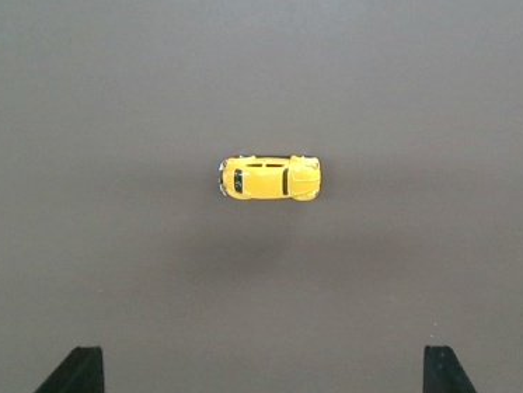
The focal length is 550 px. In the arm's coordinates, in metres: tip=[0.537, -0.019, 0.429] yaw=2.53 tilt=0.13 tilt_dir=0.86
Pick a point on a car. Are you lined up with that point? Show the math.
Car: at (269, 180)
Spot straight below the gripper: (295, 122)
Error right in the image: about -0.028 m
Error up in the image: about -0.054 m
Image right, in the arm's axes = (cos(yaw), sin(yaw)) = (cos(2.53), sin(2.53)) = (-0.819, 0.574)
Image up, in the arm's axes = (-sin(yaw), cos(yaw)) = (-0.574, -0.819)
Move = error right * image right + error up * image up = -0.028 * (-0.819, 0.574) + (-0.054) * (-0.574, -0.819) = (0.054, 0.028) m
New position = tip + move = (0.537, -0.019) + (0.054, 0.028) = (0.591, 0.009) m
Distance to move = sqrt(0.054^2 + 0.028^2) = 0.061 m
Lined up (within 0.02 m)? 0.061 >= 0.02, so no
